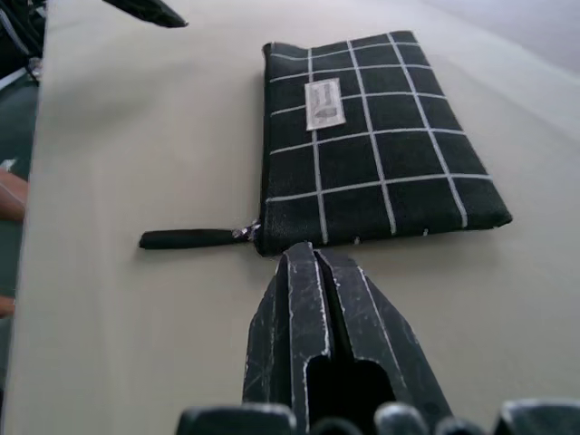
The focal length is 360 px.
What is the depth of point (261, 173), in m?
0.229
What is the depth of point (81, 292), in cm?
20.7
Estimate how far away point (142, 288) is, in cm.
20.2
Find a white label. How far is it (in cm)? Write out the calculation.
Location: (324, 112)
Edges: (306, 106), (341, 101)
Size in pixels = √((341 - 306)² + (106 - 101)²) = 35 px
True size ≈ 2.5 cm
Distance = focal length · true size / size in pixels = 360 · 2.5 / 35 = 25.7 cm
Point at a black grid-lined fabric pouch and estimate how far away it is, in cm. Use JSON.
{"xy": [397, 171], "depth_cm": 20.6}
